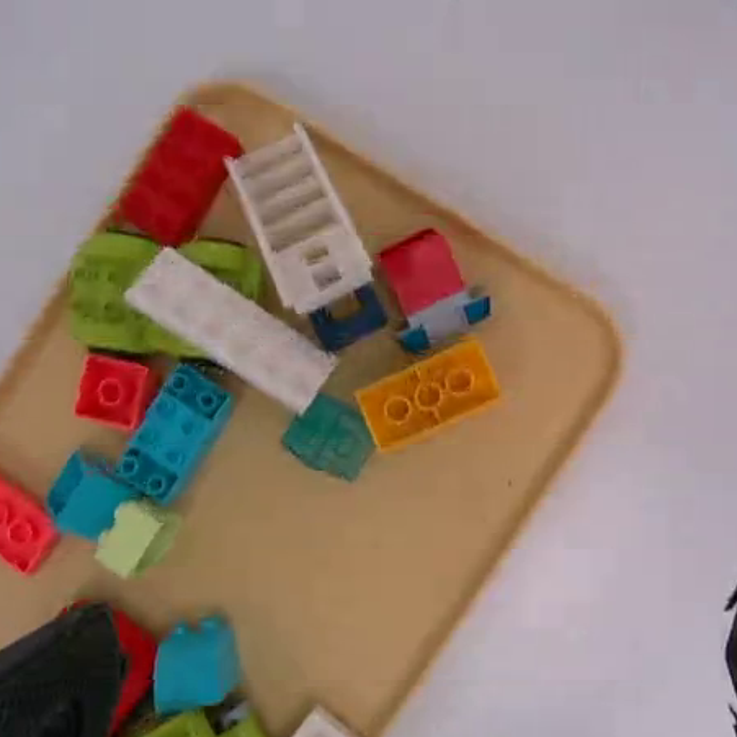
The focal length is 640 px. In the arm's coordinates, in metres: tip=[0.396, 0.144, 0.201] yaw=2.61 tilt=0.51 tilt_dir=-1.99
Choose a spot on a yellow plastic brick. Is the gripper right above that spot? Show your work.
Yellow plastic brick: pixel (451, 384)
Where the gripper would land: (449, 487)
Gap right in the picture ≈ 0.002 m
Gap up in the picture ≈ 0.050 m
Picture right, in the arm's axes = (cos(yaw), sin(yaw)) = (cos(2.61), sin(2.61)) = (-0.862, 0.507)
Picture up, in the arm's axes = (-sin(yaw), cos(yaw)) = (-0.507, -0.862)
Move = gap right × picture right + gap up × picture up = 0.002 × (-0.862, 0.507) + 0.050 × (-0.507, -0.862) = (-0.027, -0.042) m
Goal = tip + move = (0.396, 0.144) + (-0.027, -0.042) = (0.369, 0.102) m
Distance to move = √((-0.027)² + (-0.042)²) = 0.050 m
Lined up (within 0.02 m)? 0.050 ≥ 0.02, so no
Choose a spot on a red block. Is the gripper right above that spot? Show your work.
Red block: pixel (5, 522)
Where the gripper would land: (449, 487)
Gap right in the picture ≈ -0.227 m
Gap up in the picture ≈ -0.018 m
Picture right, in the arm's axes = (cos(yaw), sin(yaw)) = (cos(2.61), sin(2.61)) = (-0.862, 0.507)
Picture up, in the arm's axes = (-sin(yaw), cos(yaw)) = (-0.507, -0.862)
Move = gap right × picture right + gap up × picture up = -0.227 × (-0.862, 0.507) + (-0.018) × (-0.507, -0.862) = (0.205, -0.100) m
Goal = tip + move = (0.396, 0.144) + (0.205, -0.100) = (0.601, 0.044) m
Distance to move = √(0.205² + (-0.100)²) = 0.228 m
Lined up (within 0.02 m)? 0.228 ≥ 0.02, so no
